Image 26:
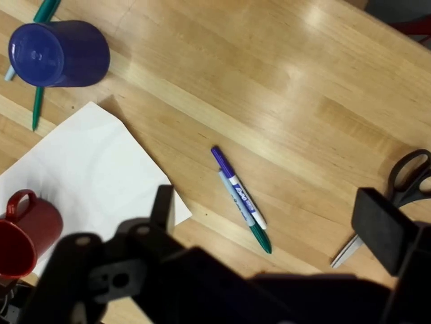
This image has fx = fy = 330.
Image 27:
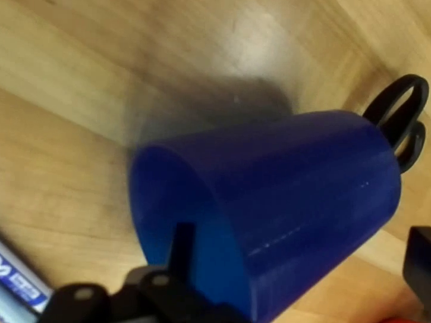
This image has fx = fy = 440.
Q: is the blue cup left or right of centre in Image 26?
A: Left
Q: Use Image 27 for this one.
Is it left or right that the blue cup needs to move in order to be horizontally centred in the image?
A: Left
